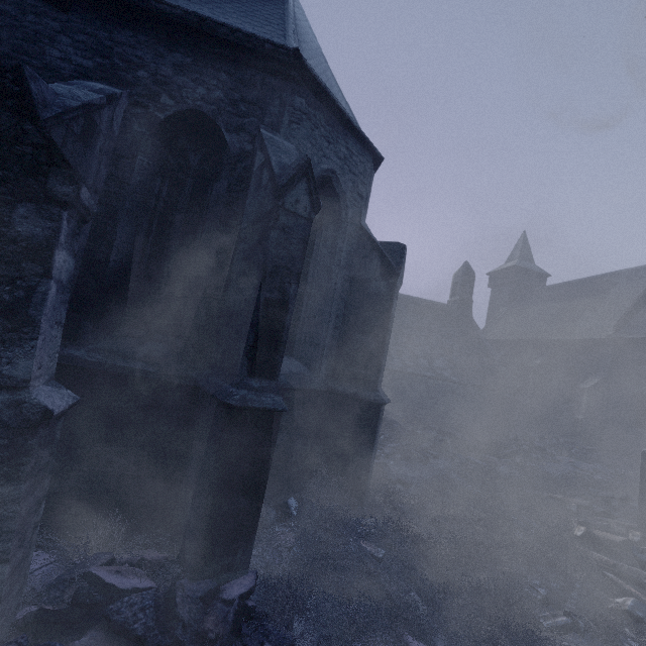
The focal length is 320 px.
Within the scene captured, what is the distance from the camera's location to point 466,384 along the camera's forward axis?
20.3 m

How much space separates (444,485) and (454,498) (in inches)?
39.0

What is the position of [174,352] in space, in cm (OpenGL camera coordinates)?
(-227, -45, -493)

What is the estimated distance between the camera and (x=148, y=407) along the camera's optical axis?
13.8ft

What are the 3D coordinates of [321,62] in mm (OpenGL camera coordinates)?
(-34, 5825, -7211)

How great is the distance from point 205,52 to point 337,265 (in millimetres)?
4064

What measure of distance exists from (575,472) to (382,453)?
344 inches

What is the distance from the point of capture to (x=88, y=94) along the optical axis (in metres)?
4.20

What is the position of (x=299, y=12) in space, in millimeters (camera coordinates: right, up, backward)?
(-574, 7511, -7816)

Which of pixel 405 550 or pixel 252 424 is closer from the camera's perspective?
pixel 252 424

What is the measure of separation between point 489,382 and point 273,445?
69.3 ft

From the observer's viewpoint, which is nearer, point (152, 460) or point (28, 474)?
point (28, 474)

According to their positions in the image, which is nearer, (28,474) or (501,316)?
(28,474)

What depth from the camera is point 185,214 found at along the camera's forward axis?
5215 mm

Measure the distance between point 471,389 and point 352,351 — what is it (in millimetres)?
17303

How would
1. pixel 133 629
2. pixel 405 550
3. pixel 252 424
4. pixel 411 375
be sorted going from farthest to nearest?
1. pixel 411 375
2. pixel 405 550
3. pixel 252 424
4. pixel 133 629

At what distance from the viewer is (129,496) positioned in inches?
163

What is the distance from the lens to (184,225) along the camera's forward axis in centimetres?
520

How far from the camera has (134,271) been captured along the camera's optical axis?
5.00 metres

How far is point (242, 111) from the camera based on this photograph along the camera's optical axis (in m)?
5.22

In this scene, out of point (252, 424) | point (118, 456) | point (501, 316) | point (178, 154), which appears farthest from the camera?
point (501, 316)

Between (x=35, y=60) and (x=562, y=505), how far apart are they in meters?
13.5

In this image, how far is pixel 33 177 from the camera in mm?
2498
